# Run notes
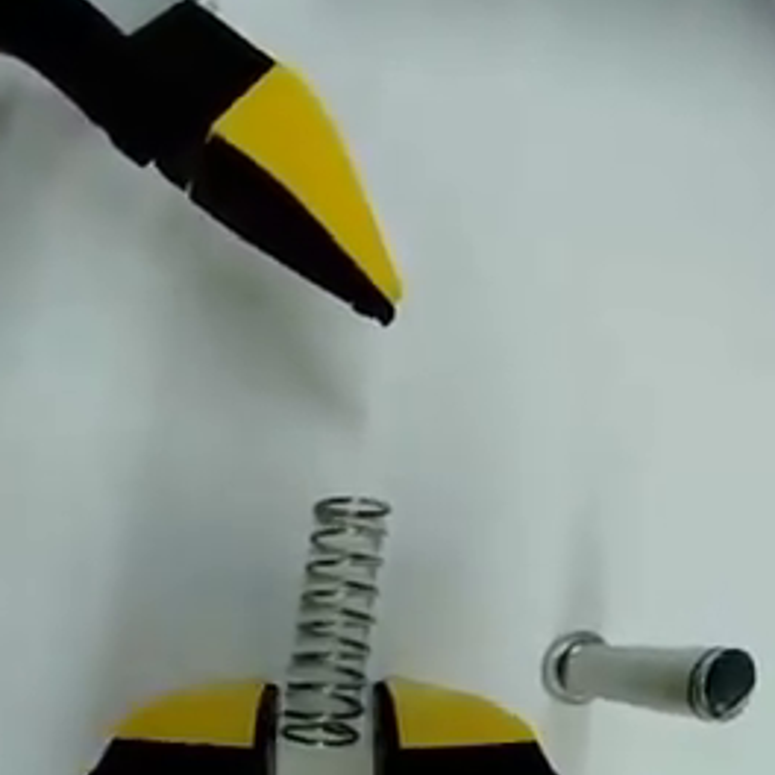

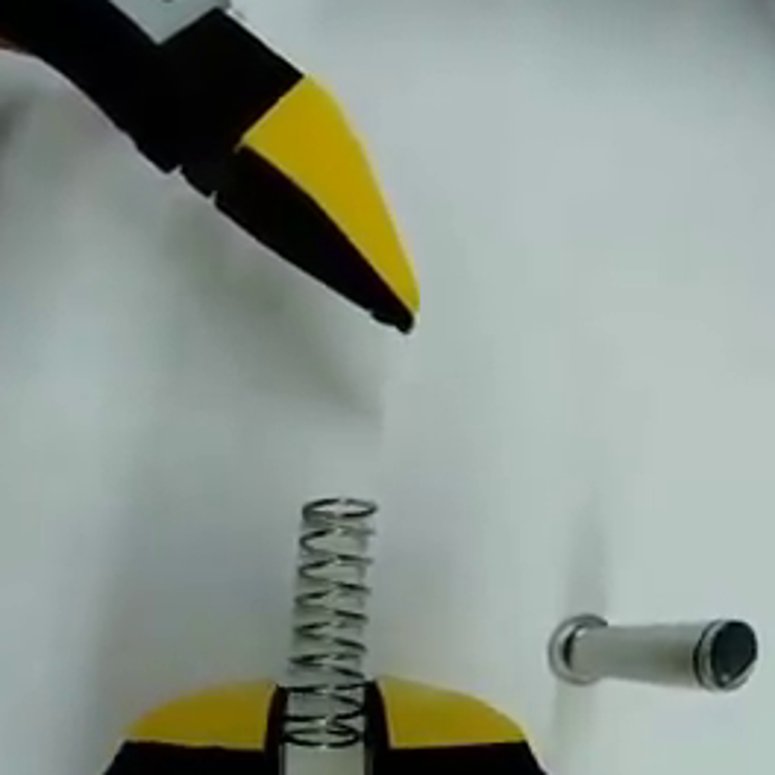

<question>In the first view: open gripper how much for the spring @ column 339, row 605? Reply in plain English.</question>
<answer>To grasp the spring @ column 339, row 605, the gripper must open about 0.6 inches.</answer>
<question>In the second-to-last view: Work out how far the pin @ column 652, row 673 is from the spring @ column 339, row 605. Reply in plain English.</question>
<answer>From the pin @ column 652, row 673 to the spring @ column 339, row 605 it is 2.5 inches.</answer>
